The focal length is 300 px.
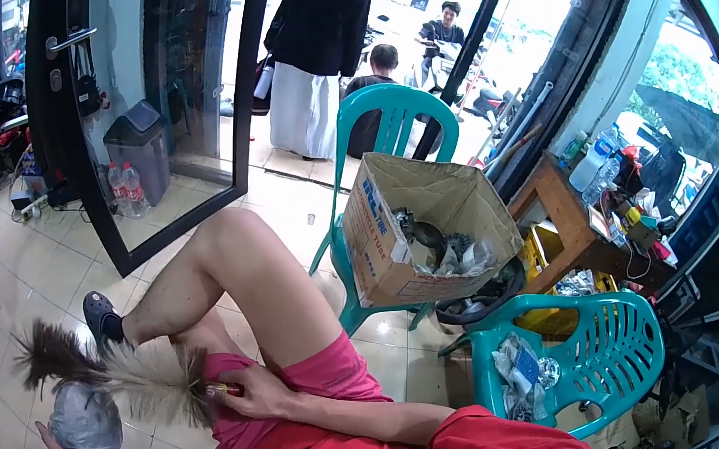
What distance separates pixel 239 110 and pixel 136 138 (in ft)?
1.660

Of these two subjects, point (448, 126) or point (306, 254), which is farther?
point (306, 254)

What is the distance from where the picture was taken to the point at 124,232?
1.229 metres

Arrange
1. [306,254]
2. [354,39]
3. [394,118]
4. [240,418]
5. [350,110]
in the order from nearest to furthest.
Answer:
[240,418]
[350,110]
[394,118]
[306,254]
[354,39]

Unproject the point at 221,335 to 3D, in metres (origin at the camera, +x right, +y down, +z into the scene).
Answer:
(-0.265, 0.214, 0.499)

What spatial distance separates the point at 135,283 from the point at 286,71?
1426 mm

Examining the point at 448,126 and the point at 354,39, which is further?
the point at 354,39

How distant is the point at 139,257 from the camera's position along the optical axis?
1051 mm

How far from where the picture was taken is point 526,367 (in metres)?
0.837

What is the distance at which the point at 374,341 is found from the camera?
4.222 feet

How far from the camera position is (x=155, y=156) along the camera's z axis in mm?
1143

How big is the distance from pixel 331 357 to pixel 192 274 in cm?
26.7

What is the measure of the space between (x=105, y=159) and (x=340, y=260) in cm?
149.8

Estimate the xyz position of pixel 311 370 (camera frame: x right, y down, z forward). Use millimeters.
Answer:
(-78, 238, 438)

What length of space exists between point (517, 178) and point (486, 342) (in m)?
0.947

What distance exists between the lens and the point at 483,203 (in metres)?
0.877

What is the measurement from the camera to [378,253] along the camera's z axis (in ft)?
2.245

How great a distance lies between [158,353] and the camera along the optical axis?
1.112 ft

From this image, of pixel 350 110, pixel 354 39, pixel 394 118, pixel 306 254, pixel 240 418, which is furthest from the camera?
pixel 354 39

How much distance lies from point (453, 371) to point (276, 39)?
2104 millimetres

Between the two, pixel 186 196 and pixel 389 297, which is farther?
pixel 186 196

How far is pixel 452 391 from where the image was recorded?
1.123 metres

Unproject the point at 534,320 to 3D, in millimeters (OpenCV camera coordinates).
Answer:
(987, 530, 1394)
